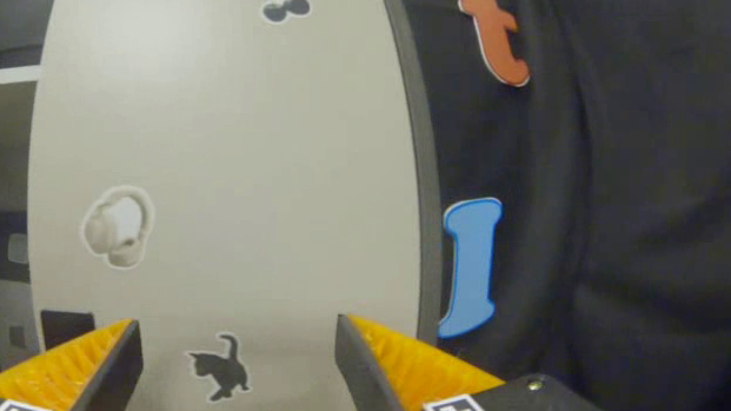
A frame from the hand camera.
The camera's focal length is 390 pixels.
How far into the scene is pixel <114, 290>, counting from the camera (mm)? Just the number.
178

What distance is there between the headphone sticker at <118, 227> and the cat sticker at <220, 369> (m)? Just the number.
0.118

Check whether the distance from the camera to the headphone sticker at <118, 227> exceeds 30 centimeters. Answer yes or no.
No

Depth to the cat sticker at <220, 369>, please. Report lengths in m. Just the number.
0.202

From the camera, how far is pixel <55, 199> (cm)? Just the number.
16.7

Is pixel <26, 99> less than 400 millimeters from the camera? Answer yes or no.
Yes

